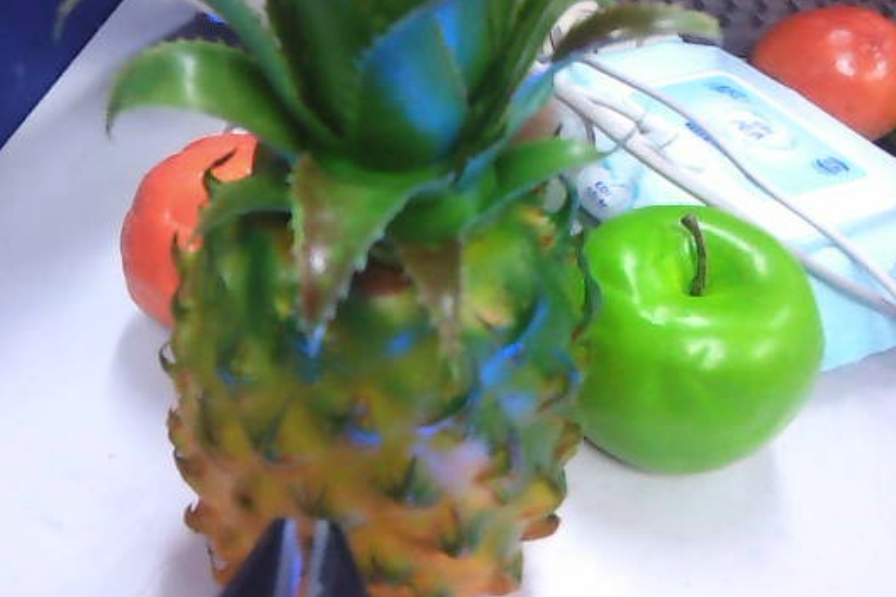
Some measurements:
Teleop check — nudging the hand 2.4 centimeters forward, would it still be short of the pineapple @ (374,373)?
Yes.
